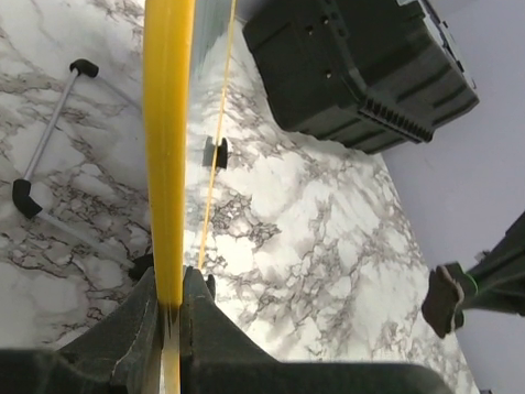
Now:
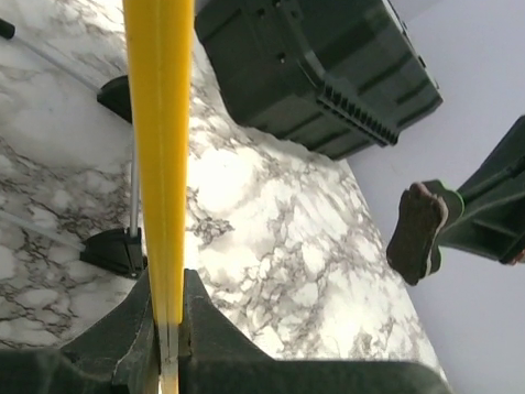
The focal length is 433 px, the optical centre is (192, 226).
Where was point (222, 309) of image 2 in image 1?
[270, 304]
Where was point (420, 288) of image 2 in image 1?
hidden
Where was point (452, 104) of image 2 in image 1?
[489, 100]
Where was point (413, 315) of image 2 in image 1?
hidden
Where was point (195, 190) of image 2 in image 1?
[249, 198]
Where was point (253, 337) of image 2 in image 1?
[296, 327]
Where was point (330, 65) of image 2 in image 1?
[372, 81]
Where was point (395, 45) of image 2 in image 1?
[435, 61]
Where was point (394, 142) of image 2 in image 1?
[428, 139]
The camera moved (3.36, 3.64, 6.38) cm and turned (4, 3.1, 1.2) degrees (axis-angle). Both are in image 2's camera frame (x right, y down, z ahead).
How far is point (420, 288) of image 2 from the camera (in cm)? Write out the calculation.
Same point in image 1: hidden, so can't triangulate
Depth by eye ≈ 85.5 cm
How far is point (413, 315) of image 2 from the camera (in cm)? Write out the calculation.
Same point in image 1: hidden, so can't triangulate
Depth by eye ≈ 81.1 cm
